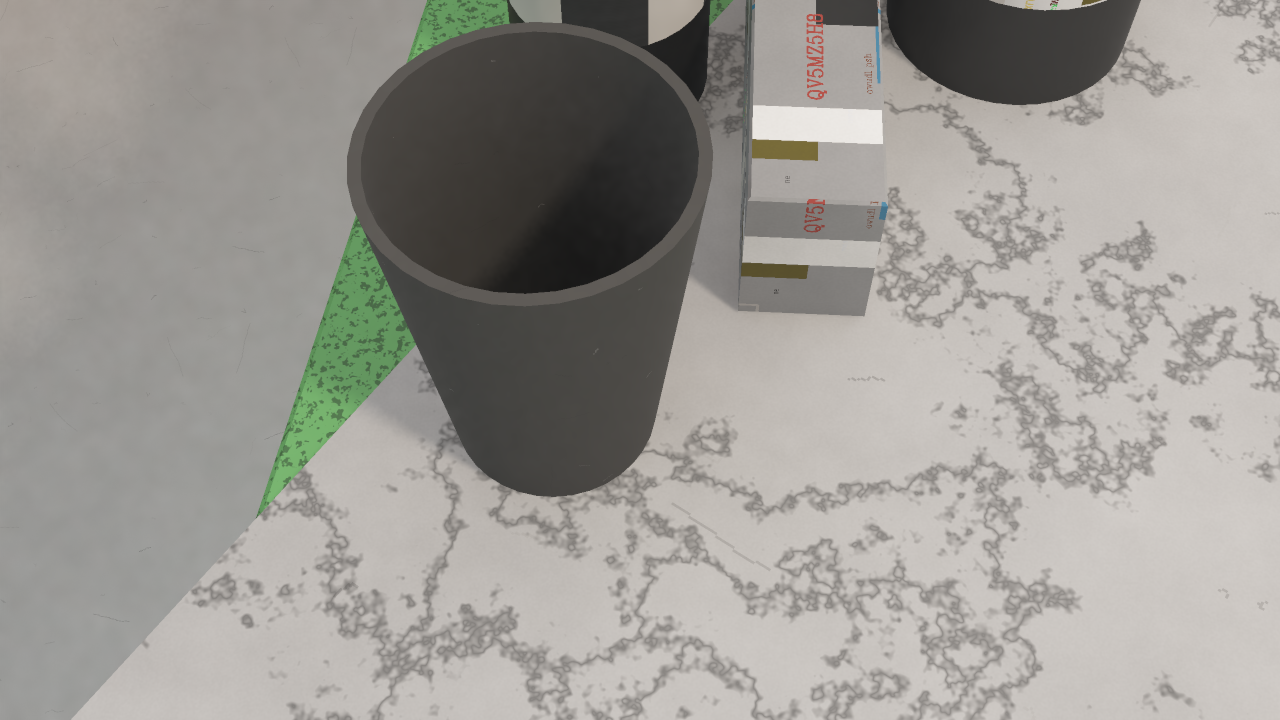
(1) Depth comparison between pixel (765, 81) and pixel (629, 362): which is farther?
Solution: pixel (765, 81)
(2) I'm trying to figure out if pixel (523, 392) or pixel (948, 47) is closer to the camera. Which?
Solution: pixel (523, 392)
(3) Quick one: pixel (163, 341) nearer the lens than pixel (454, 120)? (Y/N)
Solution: N
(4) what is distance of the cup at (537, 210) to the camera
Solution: 383 mm
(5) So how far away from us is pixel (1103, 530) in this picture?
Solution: 389 mm
